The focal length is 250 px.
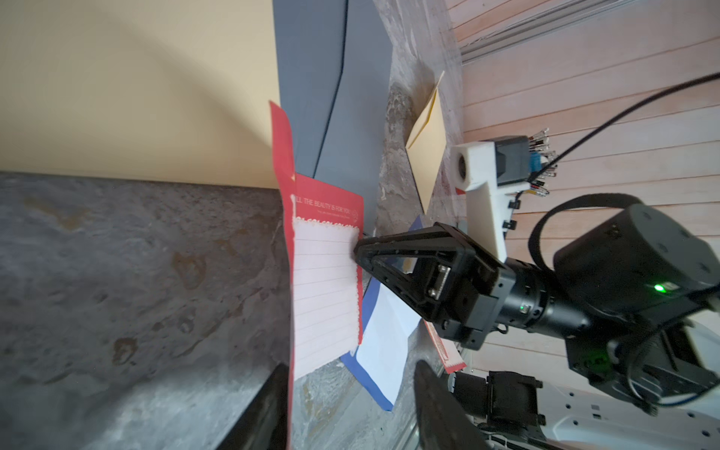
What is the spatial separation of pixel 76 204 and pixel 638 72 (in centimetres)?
92.1

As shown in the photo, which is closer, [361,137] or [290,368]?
[290,368]

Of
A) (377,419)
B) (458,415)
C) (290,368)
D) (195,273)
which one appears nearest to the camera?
(458,415)

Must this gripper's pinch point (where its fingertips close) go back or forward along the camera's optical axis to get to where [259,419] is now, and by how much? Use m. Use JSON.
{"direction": "back", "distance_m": 0.028}

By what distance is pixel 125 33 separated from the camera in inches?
3.59

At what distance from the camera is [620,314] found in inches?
6.49

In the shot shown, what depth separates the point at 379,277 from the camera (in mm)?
205

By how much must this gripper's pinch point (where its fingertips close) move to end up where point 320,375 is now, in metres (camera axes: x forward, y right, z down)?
(0.084, -0.023, 0.046)

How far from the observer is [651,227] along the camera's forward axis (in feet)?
0.507

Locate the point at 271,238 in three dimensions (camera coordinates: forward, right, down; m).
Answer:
(0.146, -0.047, 0.005)

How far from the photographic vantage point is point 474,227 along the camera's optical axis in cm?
19.8

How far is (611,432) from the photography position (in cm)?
32.5

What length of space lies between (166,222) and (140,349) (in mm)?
46

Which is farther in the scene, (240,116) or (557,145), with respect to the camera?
(557,145)

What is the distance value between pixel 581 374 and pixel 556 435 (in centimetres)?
24.4

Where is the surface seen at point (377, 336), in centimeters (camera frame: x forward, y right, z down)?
(24.8, 2.3, 9.8)

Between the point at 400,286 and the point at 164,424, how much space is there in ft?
0.506

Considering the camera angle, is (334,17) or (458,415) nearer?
(458,415)

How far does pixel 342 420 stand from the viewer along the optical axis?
19.9cm

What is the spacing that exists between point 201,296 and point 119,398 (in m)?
0.040

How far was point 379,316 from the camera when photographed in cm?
25.3

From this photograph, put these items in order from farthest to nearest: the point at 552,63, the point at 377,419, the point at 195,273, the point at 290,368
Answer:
the point at 552,63 → the point at 377,419 → the point at 290,368 → the point at 195,273

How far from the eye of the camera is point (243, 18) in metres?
0.132

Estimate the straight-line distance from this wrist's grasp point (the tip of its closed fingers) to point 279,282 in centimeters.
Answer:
7.4

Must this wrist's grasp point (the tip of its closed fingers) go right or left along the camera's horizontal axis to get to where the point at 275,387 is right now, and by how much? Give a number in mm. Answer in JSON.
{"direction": "left", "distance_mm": 24}

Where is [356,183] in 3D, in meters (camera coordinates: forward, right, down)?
(0.222, 0.003, -0.038)

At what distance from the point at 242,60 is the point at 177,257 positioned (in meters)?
0.097
